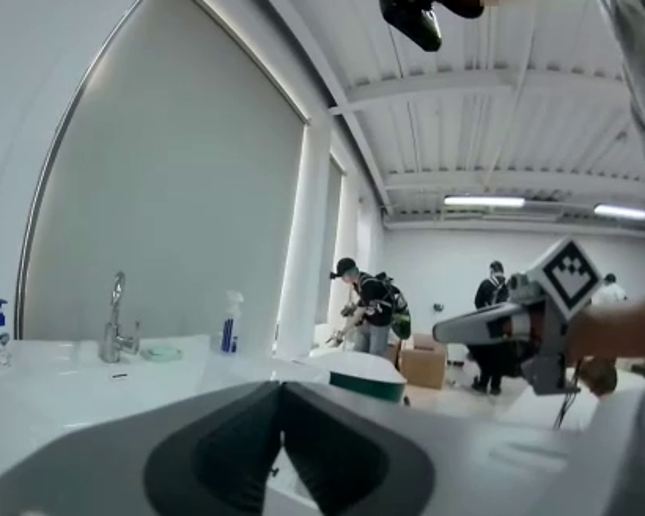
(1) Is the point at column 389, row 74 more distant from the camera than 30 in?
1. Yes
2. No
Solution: 1. Yes
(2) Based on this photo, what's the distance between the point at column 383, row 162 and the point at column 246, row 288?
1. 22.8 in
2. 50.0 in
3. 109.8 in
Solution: 3. 109.8 in
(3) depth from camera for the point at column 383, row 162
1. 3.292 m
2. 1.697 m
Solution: 1. 3.292 m
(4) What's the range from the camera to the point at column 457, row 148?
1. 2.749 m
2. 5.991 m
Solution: 1. 2.749 m
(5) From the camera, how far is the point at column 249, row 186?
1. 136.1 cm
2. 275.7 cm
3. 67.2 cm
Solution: 1. 136.1 cm
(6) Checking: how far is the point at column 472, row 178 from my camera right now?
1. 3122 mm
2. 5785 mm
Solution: 1. 3122 mm
